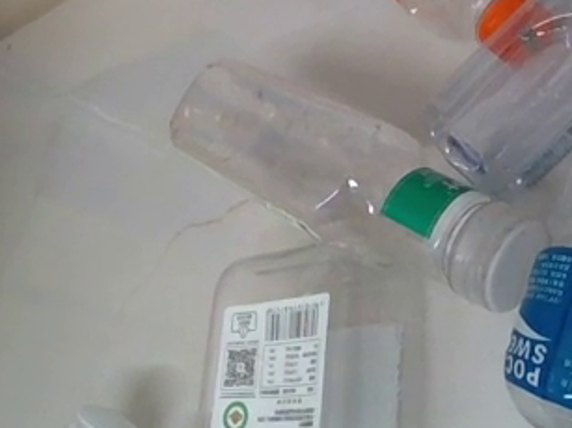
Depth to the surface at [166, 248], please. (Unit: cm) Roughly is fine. 47
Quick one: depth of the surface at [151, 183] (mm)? 510
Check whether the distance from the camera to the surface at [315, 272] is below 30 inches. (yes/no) Yes.
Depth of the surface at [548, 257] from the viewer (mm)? 232
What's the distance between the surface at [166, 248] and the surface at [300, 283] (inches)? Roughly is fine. 7
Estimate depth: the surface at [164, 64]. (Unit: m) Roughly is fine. 0.56
